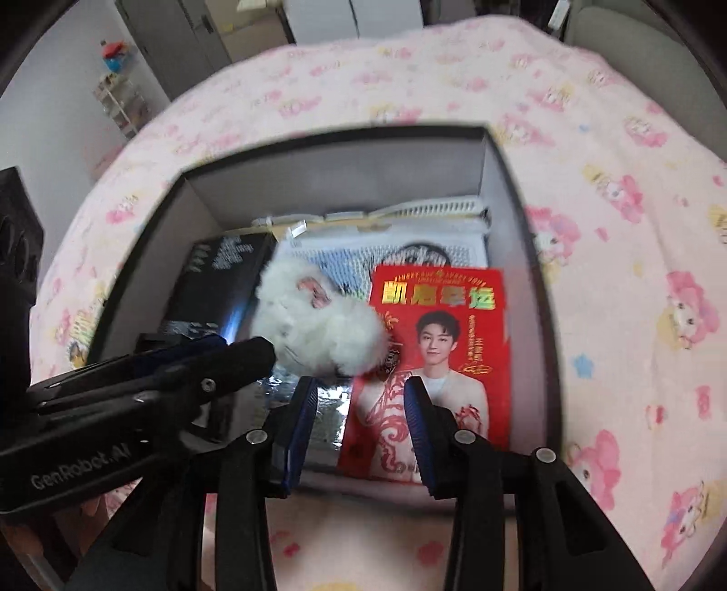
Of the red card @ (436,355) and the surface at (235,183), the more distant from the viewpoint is the surface at (235,183).
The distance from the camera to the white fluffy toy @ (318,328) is 0.154 m.
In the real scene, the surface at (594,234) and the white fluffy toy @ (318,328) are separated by 0.275 m, point to point.
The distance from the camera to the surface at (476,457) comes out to 0.067 m.
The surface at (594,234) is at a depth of 0.199 m.
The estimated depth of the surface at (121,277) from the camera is 0.176 m.
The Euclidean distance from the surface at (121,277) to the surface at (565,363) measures 0.362 m.
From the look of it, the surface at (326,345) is 0.152 m from the camera.
